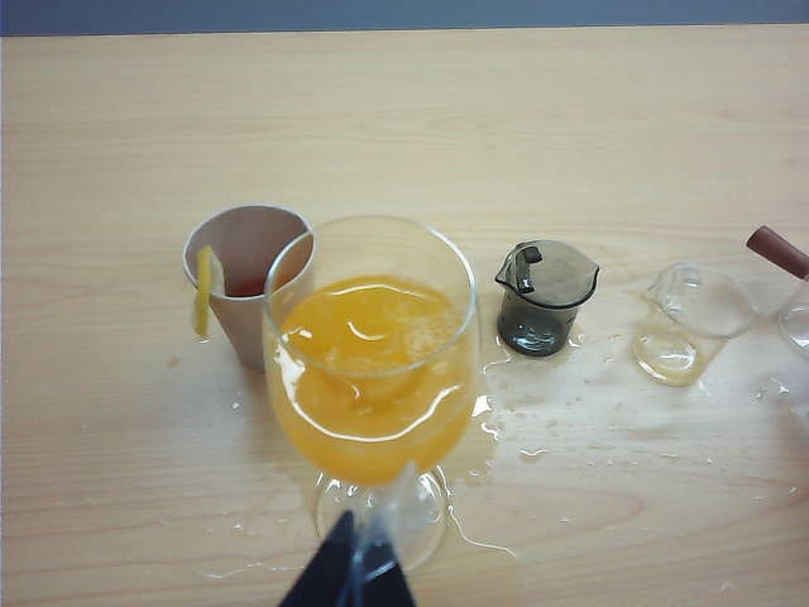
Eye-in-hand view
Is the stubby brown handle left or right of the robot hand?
Looks like right.
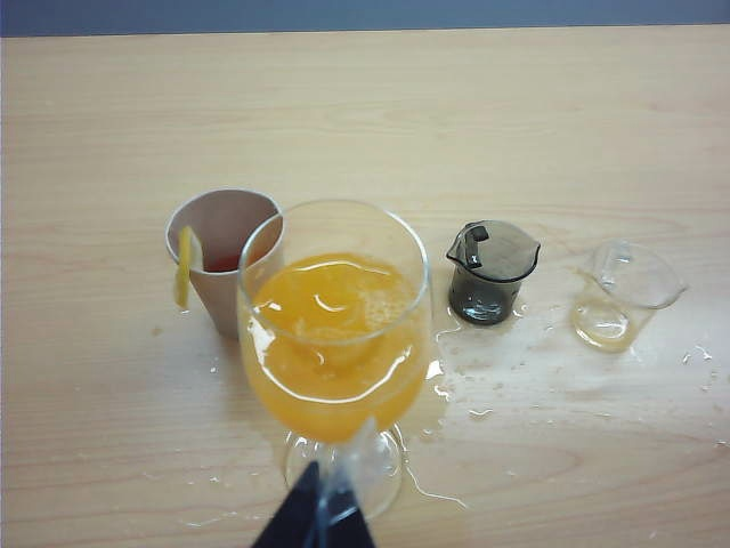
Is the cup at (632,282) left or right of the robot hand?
Looks like right.
